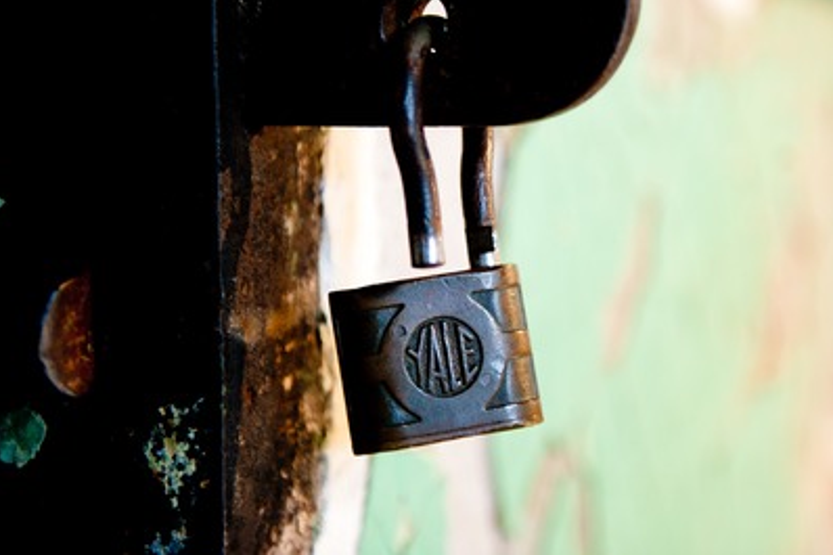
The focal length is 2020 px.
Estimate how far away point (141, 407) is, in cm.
40.9
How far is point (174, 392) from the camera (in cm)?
40.7
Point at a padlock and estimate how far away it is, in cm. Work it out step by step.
Location: (438, 319)
Edge pixels: (434, 440), (438, 21)
Size in pixels = sqrt((438 - 434)^2 + (440 - 21)^2) = 419 px
Real size: about 8.2 cm
Distance from the camera = focal length * real size / size in pixels = 2020 * 8.2 / 419 = 39.5 cm
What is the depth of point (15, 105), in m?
0.41
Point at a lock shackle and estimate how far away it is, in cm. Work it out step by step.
Location: (425, 168)
Edge pixels: (409, 21), (471, 267)
Size in pixels = sqrt((471 - 409)^2 + (267 - 21)^2) = 254 px
Real size: about 4.9 cm
Distance from the camera = focal length * real size / size in pixels = 2020 * 4.9 / 254 = 39.0 cm
